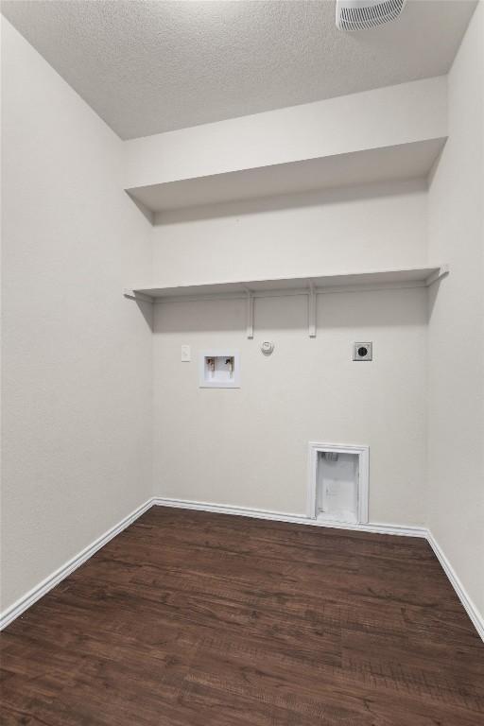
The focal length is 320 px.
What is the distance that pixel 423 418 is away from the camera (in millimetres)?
2260

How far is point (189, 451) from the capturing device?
107 inches

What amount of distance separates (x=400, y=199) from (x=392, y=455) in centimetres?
182

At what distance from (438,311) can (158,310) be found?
210 centimetres

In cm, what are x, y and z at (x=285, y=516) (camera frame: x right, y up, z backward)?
(34, -118, -248)

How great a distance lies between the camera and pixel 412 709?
1121 mm

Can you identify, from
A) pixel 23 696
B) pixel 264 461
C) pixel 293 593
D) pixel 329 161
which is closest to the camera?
pixel 23 696

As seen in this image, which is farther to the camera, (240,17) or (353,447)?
(353,447)

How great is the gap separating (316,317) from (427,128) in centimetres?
128

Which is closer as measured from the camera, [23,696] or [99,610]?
[23,696]

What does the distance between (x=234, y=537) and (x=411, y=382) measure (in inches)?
64.7

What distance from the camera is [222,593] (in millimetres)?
1684

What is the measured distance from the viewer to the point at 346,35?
1629mm

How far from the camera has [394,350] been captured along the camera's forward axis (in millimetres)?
2314

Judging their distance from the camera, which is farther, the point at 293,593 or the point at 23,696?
the point at 293,593

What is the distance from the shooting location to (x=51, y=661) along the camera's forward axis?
1302 millimetres

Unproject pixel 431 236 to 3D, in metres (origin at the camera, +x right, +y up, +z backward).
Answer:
(1.28, 0.85, -2.18)

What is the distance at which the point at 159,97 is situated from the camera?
202 centimetres

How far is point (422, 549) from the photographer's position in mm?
2094

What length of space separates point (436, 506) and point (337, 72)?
2.68 m

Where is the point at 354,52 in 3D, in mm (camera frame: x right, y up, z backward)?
(595, 1651, -1719)

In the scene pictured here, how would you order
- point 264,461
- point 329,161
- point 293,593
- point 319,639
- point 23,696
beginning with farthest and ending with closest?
point 264,461 → point 329,161 → point 293,593 → point 319,639 → point 23,696

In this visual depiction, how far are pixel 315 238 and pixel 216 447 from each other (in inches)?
71.3
